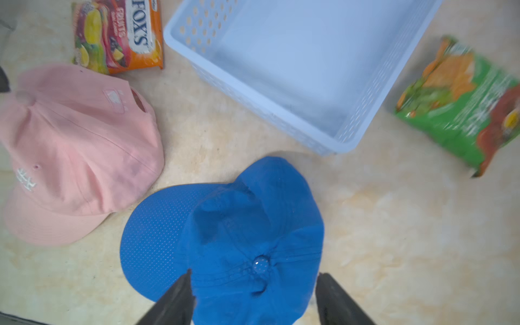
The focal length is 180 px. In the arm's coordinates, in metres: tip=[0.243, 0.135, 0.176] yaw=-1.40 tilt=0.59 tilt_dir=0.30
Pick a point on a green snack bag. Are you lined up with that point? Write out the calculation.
Green snack bag: at (461, 104)
Spot straight below the gripper: (263, 244)
Error right in the image ≈ 0.225 m
Error up in the image ≈ 0.142 m
Image right, in the arm's axes = (cos(yaw), sin(yaw)) = (cos(-1.40), sin(-1.40)) = (0.170, -0.985)
Image up, in the arm's axes = (-sin(yaw), cos(yaw)) = (0.985, 0.170)
Move = error right × image right + error up × image up = 0.225 × (0.170, -0.985) + 0.142 × (0.985, 0.170) = (0.178, -0.197) m
Target = tip + move = (0.243, 0.135) + (0.178, -0.197) = (0.421, -0.062) m
Length of the move = √(0.178² + (-0.197)²) = 0.266 m
Lined up (within 0.02 m)? 0.266 ≥ 0.02, so no
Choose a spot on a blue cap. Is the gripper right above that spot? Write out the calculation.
Blue cap: at (241, 231)
Spot straight below the gripper: (263, 244)
Error right in the image ≈ -0.022 m
Error up in the image ≈ 0.009 m
Image right, in the arm's axes = (cos(yaw), sin(yaw)) = (cos(-1.40), sin(-1.40)) = (0.170, -0.985)
Image up, in the arm's axes = (-sin(yaw), cos(yaw)) = (0.985, 0.170)
Move = error right × image right + error up × image up = -0.022 × (0.170, -0.985) + 0.009 × (0.985, 0.170) = (0.005, 0.023) m
Target = tip + move = (0.243, 0.135) + (0.005, 0.023) = (0.248, 0.158) m
Length of the move = √(0.005² + 0.023²) = 0.024 m
Lined up (within 0.02 m)? 0.024 ≥ 0.02, so no
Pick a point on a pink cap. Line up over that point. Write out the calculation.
Pink cap: at (80, 138)
Spot straight below the gripper: (263, 244)
Error right in the image ≈ -0.203 m
Error up in the image ≈ 0.097 m
Image right, in the arm's axes = (cos(yaw), sin(yaw)) = (cos(-1.40), sin(-1.40)) = (0.170, -0.985)
Image up, in the arm's axes = (-sin(yaw), cos(yaw)) = (0.985, 0.170)
Move = error right × image right + error up × image up = -0.203 × (0.170, -0.985) + 0.097 × (0.985, 0.170) = (0.061, 0.216) m
Target = tip + move = (0.243, 0.135) + (0.061, 0.216) = (0.304, 0.351) m
Length of the move = √(0.061² + 0.216²) = 0.224 m
Already lined up (within 0.02 m)? 0.224 ≥ 0.02, so no
